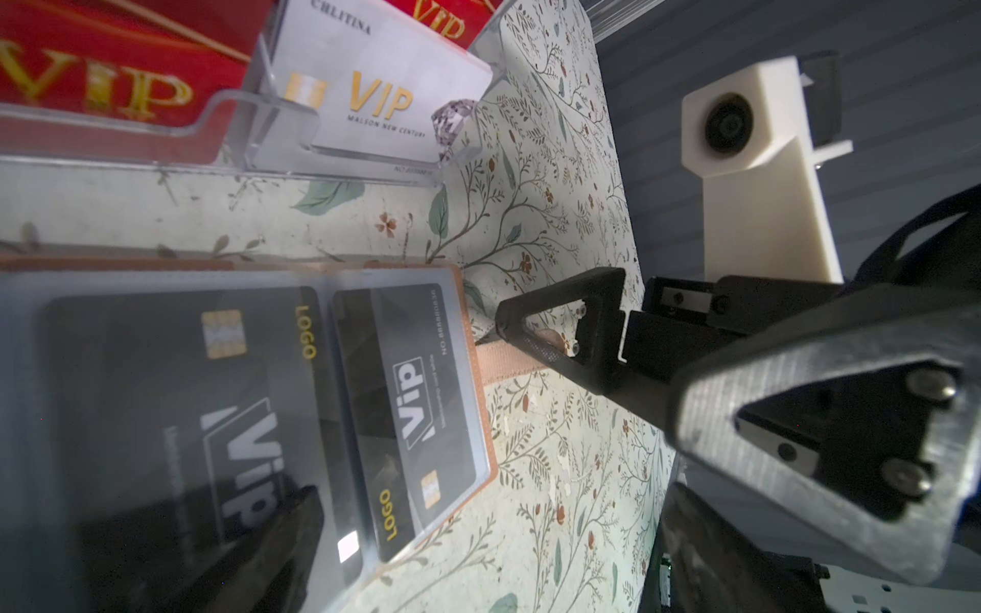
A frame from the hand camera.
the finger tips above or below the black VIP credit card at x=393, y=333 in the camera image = below
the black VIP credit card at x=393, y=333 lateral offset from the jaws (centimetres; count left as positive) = 3.6
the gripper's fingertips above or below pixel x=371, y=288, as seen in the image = below
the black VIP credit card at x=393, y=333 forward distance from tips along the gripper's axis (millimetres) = 53
